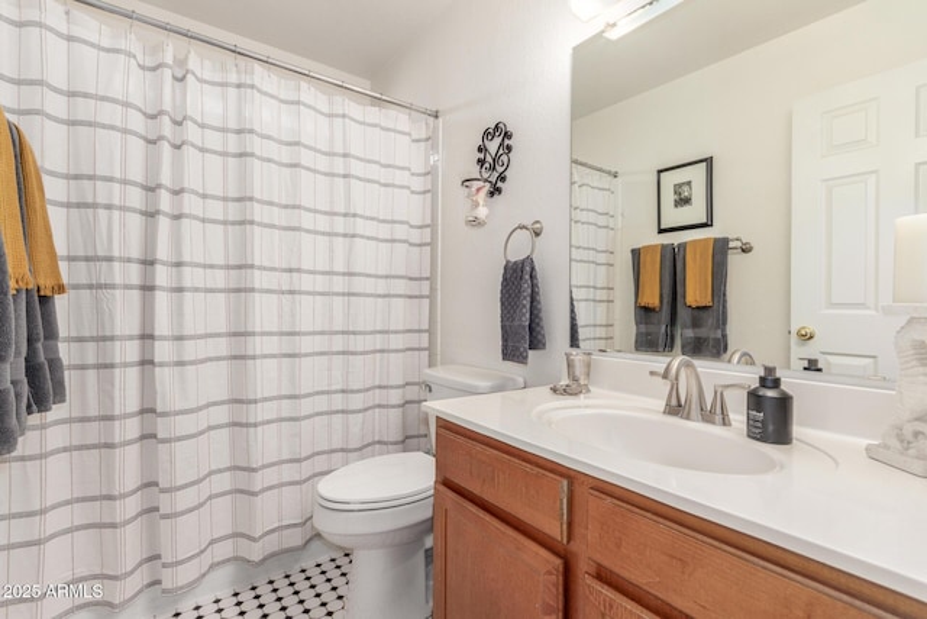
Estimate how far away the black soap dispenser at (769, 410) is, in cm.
82.9
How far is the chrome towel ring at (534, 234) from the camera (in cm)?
156.5
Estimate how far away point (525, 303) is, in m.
1.497
